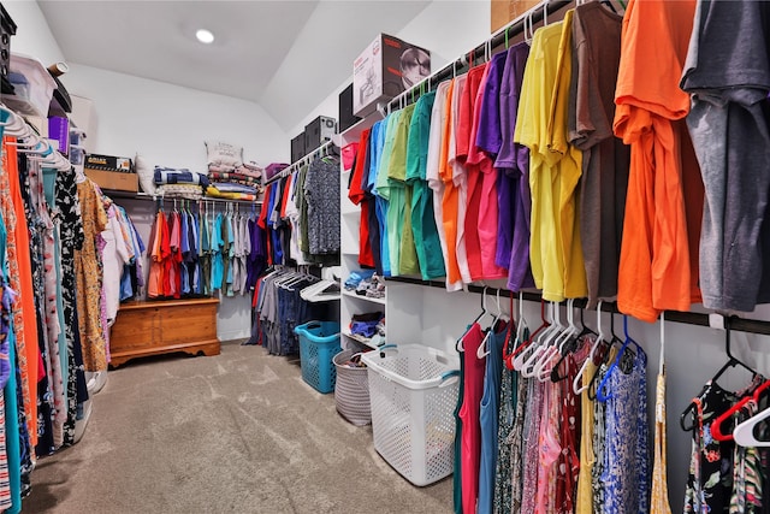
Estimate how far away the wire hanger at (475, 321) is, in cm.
143.5
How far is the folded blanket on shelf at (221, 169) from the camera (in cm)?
393.9
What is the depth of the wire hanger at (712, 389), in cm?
89.7
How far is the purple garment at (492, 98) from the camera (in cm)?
122.9
